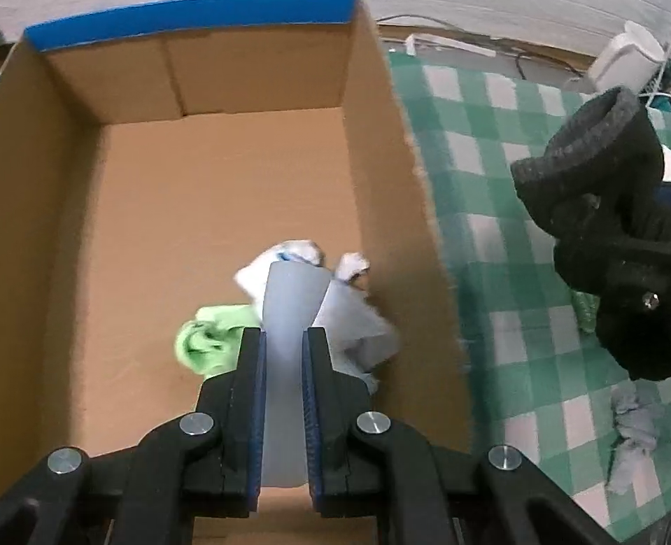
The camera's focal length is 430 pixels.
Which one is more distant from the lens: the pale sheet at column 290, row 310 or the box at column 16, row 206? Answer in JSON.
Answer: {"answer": "box"}
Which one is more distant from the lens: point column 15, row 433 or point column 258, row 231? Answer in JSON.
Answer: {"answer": "point column 258, row 231"}
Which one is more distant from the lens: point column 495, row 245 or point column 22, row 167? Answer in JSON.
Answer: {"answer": "point column 495, row 245"}
